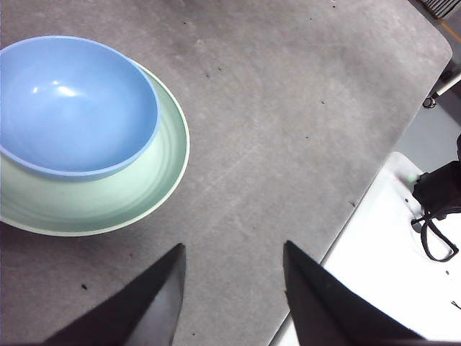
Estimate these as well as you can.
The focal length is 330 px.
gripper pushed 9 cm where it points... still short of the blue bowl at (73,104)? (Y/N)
Y
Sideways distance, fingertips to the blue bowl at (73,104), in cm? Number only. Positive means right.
-14.7
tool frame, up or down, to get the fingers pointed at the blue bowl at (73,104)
up
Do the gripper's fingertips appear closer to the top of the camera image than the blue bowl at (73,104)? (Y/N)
N
